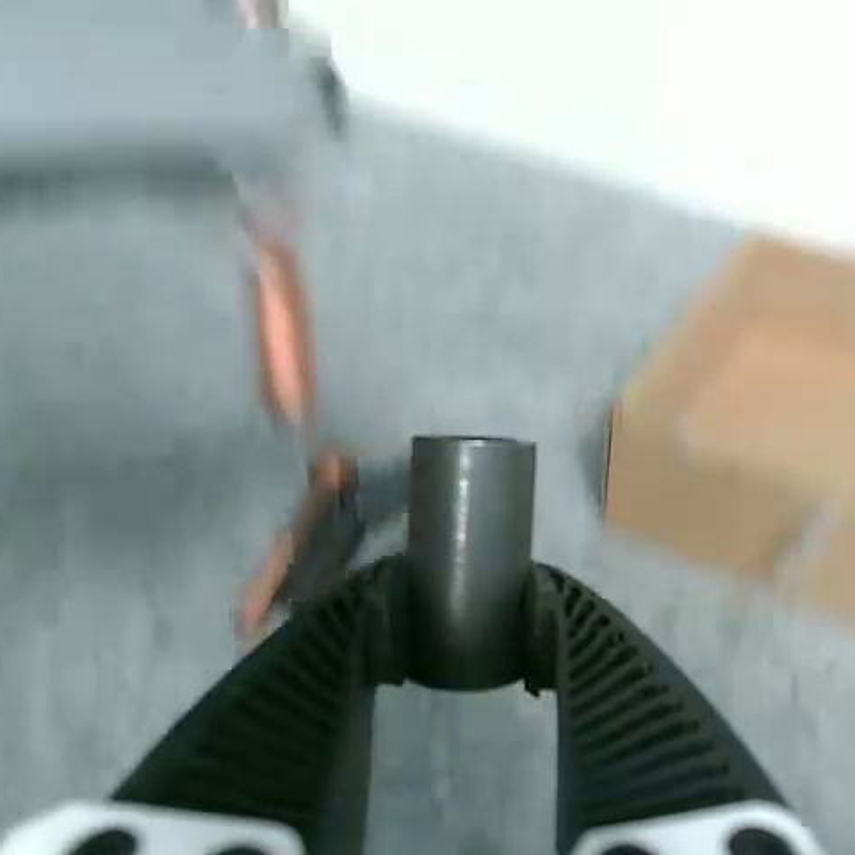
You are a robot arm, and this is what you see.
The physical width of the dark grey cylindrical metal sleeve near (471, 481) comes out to 0.7 inches.
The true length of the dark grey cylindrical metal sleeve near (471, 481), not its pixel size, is 1.3 inches.
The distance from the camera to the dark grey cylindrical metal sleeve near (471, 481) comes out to 4.2 inches.
